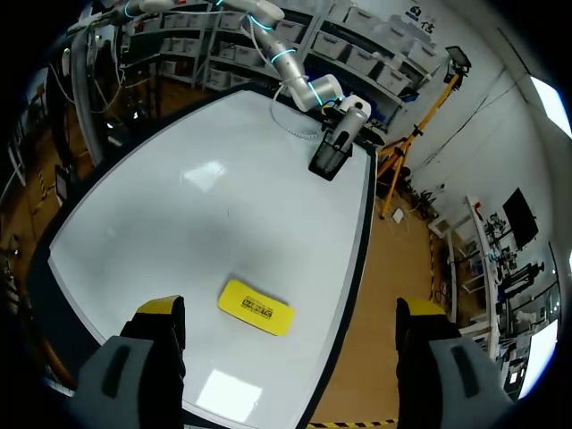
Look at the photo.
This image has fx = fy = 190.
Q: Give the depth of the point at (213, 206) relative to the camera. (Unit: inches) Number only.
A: 13.1
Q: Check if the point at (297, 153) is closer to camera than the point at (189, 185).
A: No
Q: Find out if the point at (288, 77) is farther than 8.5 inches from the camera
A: Yes
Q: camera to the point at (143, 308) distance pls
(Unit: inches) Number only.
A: 2.5
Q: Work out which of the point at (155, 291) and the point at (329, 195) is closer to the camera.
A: point at (155, 291)
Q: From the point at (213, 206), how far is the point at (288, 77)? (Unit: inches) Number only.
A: 18.1
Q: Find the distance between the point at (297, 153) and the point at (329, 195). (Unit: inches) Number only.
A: 6.1
